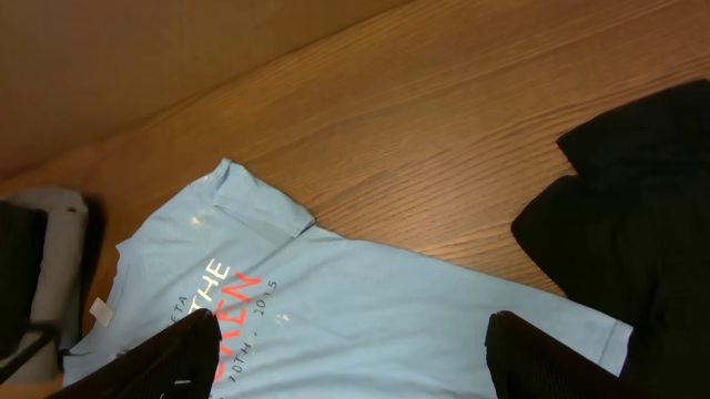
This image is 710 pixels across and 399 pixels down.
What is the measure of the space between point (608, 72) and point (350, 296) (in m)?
0.46

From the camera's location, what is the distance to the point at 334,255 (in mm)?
512

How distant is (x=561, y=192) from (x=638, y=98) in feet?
0.52

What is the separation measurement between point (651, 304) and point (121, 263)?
29.64 inches

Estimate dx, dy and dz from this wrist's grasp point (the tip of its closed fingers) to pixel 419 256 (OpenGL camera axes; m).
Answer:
(0.091, -0.044, -0.387)

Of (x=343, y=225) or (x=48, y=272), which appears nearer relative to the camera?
(x=343, y=225)

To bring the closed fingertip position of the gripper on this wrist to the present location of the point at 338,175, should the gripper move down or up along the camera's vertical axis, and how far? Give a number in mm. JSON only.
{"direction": "up", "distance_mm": 68}

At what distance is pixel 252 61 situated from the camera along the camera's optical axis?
59.9 centimetres

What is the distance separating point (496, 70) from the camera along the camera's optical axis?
509mm

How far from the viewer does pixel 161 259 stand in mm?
587

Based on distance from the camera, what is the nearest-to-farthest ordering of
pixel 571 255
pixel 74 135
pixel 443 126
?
pixel 571 255 < pixel 443 126 < pixel 74 135

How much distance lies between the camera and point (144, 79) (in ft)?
1.85

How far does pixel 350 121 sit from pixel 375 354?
1.096ft

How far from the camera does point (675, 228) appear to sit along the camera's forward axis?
0.40 m

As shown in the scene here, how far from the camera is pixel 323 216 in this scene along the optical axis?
530 mm

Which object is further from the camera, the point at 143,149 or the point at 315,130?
the point at 143,149

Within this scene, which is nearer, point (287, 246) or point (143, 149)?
point (287, 246)

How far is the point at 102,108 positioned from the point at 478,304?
660 millimetres

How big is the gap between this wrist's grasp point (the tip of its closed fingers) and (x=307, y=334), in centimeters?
43.8

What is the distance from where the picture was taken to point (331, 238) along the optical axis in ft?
1.70

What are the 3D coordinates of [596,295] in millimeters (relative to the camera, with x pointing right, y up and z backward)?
(285, -114, -416)

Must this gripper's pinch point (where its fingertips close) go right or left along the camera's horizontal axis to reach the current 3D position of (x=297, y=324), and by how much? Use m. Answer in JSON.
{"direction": "left", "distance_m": 0.076}

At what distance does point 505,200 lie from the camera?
46.9 centimetres

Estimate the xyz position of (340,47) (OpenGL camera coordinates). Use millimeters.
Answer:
(-19, 246, -584)

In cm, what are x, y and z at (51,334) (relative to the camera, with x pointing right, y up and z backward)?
(-46.5, -21.1, -55.2)

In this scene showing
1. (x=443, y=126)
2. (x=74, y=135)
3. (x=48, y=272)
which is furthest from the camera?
(x=74, y=135)

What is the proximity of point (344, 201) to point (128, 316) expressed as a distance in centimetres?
40.5
